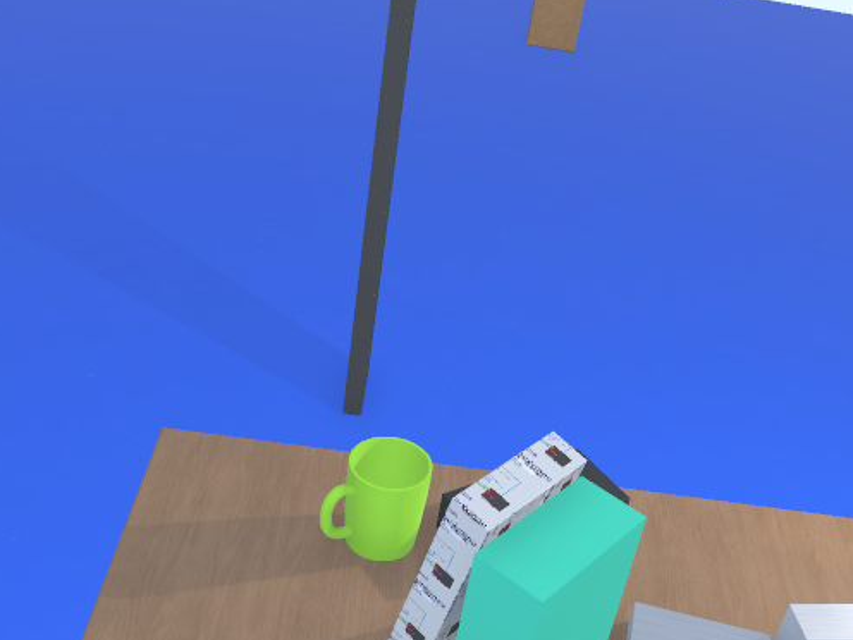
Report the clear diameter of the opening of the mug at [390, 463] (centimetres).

Roughly 6.6 centimetres

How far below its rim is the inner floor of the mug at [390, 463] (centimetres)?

Roughly 8.2 centimetres

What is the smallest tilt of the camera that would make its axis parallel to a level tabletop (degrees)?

Roughly 33 degrees

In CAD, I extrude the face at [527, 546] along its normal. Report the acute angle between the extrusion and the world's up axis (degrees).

Roughly 0 degrees

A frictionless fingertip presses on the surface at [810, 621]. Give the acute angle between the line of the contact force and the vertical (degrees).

Roughly 1 degree

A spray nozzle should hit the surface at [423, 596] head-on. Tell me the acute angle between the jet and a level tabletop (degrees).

Roughly 0 degrees

